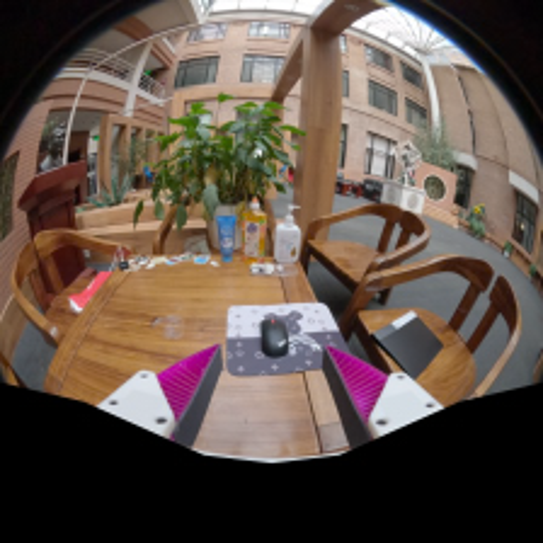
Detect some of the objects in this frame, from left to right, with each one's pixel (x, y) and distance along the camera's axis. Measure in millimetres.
1. clear plastic object: [170, 326]; 438 mm
2. blue tube: [226, 224]; 676 mm
3. yellow bottle: [253, 221]; 662 mm
4. black computer mouse: [275, 343]; 393 mm
5. white pump bottle: [287, 236]; 700 mm
6. gray mouse pad: [311, 326]; 472 mm
7. wooden chair: [350, 265]; 1138 mm

